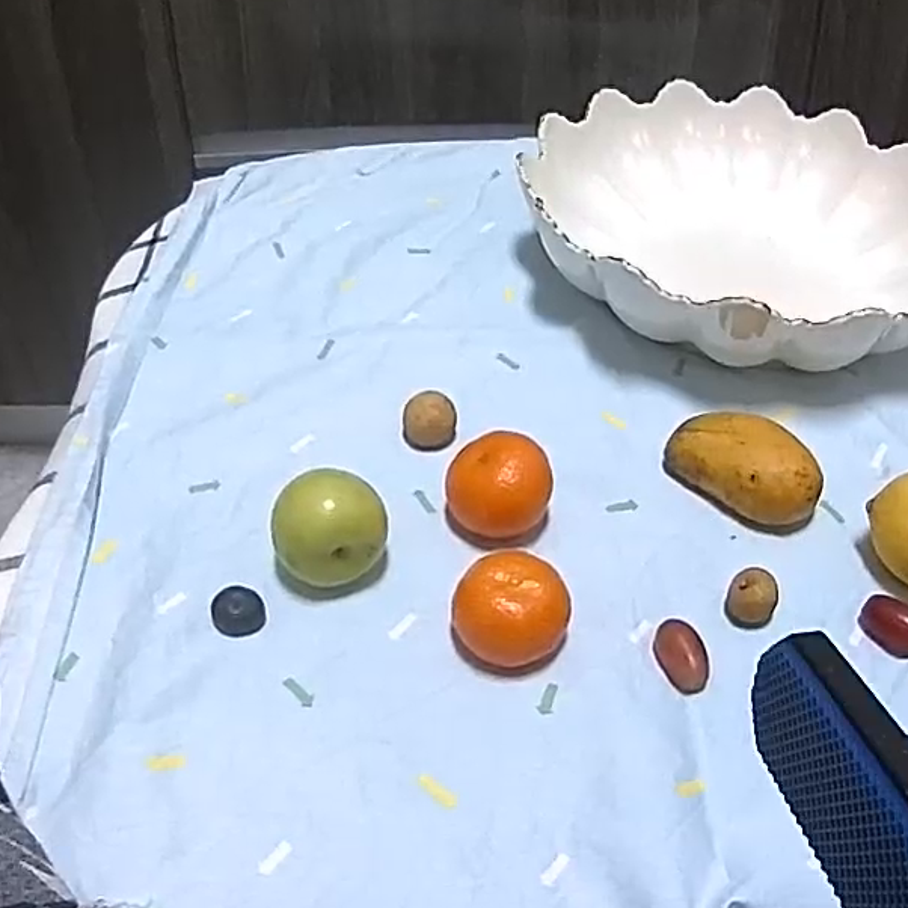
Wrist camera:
Does the white scalloped bowl at <744, 233> need to move down or up in the image so that it reaches the mango?
Answer:
down
Is the green apple too wide for the robot's fingers, which open to 35mm? (Y/N)
Answer:
Y
In the wrist camera image, does the mango need to be moved right or left to be at the green apple?
Answer:
left
Look at the green apple. Is the white scalloped bowl at <744, 233> closer to the camera than that, or farther?
Answer:
farther
